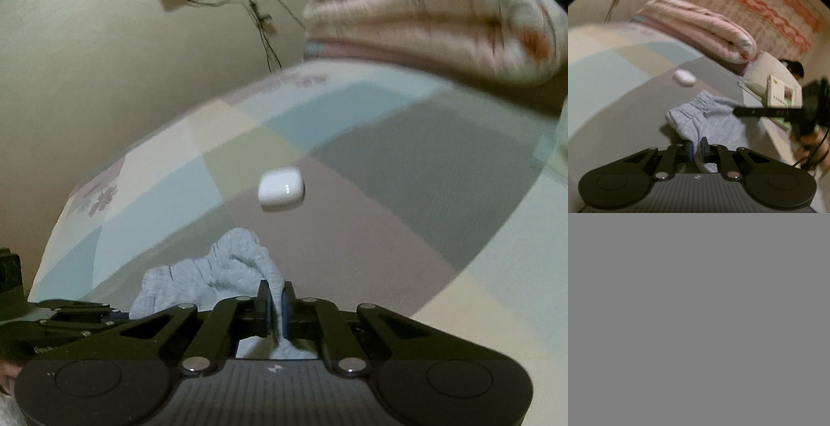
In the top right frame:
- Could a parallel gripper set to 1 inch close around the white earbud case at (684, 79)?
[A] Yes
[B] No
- [B] No
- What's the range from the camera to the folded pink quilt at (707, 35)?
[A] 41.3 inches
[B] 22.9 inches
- [B] 22.9 inches
